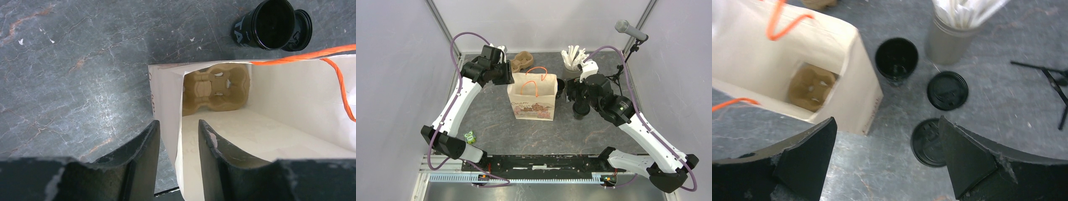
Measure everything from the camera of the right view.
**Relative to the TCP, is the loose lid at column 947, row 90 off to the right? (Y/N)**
Y

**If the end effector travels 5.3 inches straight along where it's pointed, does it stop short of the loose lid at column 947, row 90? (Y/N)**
Y

